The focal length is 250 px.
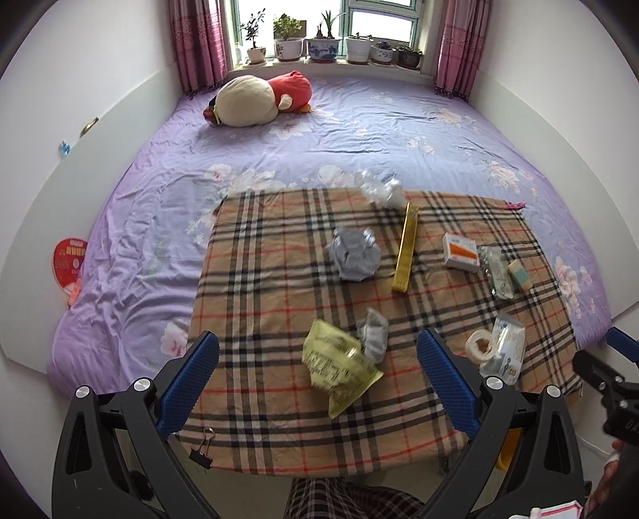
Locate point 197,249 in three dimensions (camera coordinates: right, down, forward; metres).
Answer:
(-0.320, -0.035, 0.597)

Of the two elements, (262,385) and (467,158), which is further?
(467,158)

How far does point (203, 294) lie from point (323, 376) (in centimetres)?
17.9

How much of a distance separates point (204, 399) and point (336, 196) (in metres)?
0.33

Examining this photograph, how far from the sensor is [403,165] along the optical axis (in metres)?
0.85

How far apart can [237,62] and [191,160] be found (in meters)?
1.16

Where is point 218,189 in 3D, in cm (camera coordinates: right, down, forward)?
(-32.6, -24.0, 73.5)

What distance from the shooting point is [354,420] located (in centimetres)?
20.2

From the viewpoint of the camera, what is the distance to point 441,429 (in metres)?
0.19

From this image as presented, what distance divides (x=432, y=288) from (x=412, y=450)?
19.4 cm

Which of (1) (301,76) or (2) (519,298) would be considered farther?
(1) (301,76)

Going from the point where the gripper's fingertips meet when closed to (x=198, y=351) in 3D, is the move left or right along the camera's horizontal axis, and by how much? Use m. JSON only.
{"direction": "left", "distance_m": 0.050}

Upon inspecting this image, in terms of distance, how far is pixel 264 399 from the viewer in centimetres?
21.3

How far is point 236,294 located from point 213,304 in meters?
0.03

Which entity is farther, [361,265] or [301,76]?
[301,76]

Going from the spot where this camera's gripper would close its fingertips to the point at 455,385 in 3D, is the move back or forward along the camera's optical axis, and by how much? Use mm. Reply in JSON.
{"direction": "back", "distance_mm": 58}

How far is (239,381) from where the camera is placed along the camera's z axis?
22.2 cm

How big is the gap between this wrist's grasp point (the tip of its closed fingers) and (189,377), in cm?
7.2

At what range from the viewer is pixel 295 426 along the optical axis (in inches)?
7.82

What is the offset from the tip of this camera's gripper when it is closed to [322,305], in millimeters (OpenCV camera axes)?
(5, 13, 143)

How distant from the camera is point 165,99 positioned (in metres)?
1.00

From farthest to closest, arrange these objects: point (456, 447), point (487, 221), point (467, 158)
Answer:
point (467, 158), point (487, 221), point (456, 447)

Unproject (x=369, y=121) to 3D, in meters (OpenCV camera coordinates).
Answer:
(0.253, -0.699, 1.057)

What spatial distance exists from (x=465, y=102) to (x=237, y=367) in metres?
2.15

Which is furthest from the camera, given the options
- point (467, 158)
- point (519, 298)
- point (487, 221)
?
point (467, 158)

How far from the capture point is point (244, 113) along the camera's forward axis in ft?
3.08

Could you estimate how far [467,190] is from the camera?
79.6 cm
